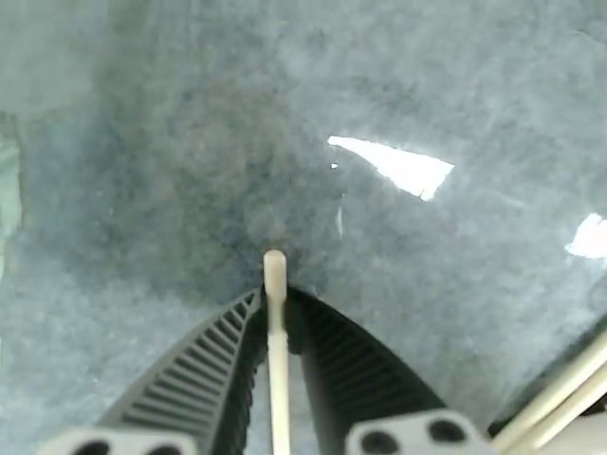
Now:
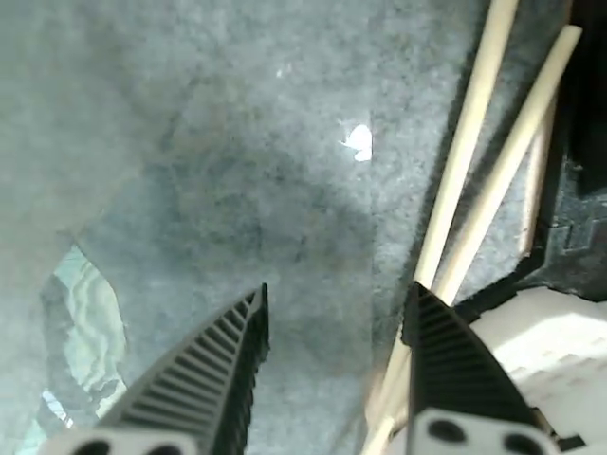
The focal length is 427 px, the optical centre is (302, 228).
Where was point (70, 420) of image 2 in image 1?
hidden
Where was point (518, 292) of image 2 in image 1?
out of view
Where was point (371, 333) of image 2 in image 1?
[518, 391]
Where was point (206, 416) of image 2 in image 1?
on the gripper
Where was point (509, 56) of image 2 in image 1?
out of view
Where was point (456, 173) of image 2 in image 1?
out of view
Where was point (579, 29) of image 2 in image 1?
out of view
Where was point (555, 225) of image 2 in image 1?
out of view
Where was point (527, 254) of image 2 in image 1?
out of view
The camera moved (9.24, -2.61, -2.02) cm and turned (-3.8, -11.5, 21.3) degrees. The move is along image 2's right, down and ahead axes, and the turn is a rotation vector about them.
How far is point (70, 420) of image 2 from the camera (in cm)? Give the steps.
In image 1: hidden, so can't triangulate
Depth ≈ 15.9 cm
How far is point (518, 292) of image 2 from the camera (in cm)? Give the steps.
In image 1: out of view, so can't triangulate
Depth ≈ 14.8 cm
